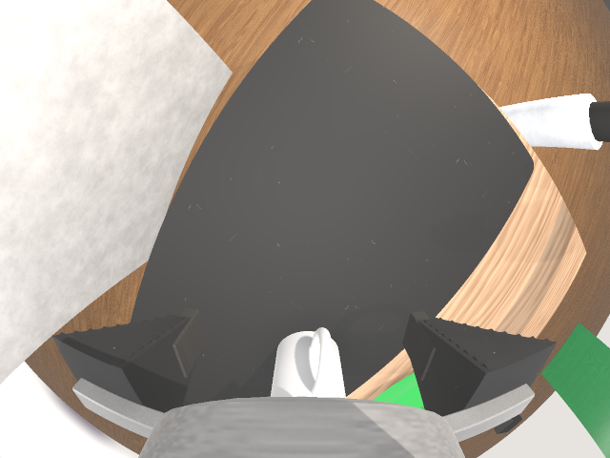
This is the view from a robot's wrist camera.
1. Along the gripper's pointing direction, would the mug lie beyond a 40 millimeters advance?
yep
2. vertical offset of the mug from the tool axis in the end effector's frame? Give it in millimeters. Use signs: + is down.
+105
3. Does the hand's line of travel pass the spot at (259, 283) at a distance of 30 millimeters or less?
nope
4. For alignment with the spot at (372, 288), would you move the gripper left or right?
right
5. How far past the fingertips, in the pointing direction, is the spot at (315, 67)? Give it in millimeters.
126
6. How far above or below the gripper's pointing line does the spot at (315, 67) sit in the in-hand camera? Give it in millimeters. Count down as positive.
-147
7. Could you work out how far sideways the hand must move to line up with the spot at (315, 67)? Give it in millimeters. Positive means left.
-8
